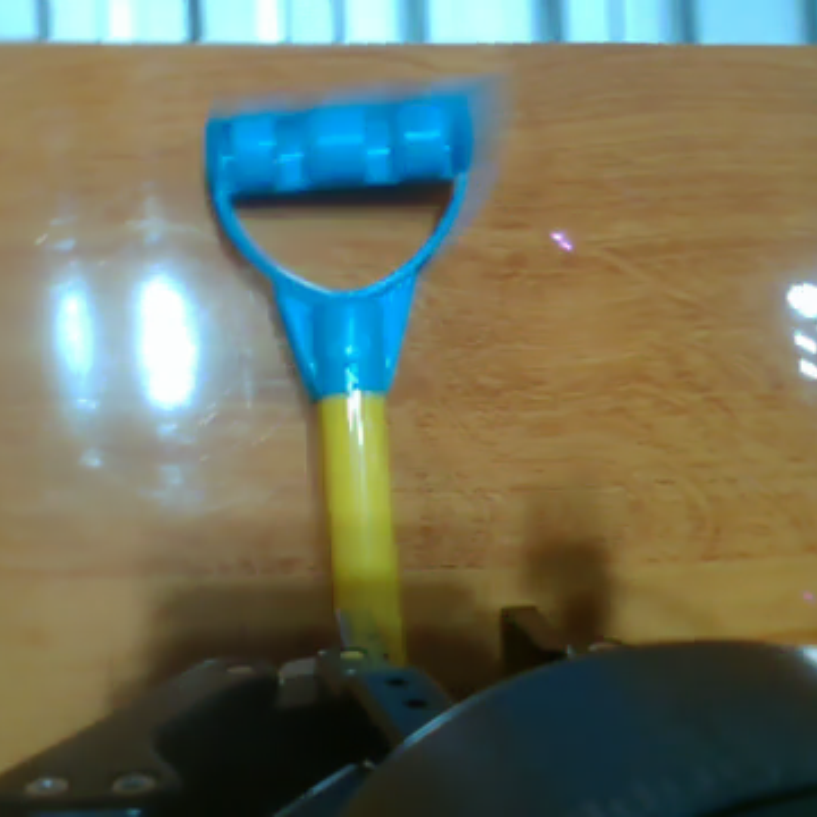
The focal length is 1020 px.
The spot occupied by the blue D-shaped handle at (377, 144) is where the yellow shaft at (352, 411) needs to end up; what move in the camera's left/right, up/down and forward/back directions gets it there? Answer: right by 0.7 cm, up by 7.9 cm and forward by 0.1 cm
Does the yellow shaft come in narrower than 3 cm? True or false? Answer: true
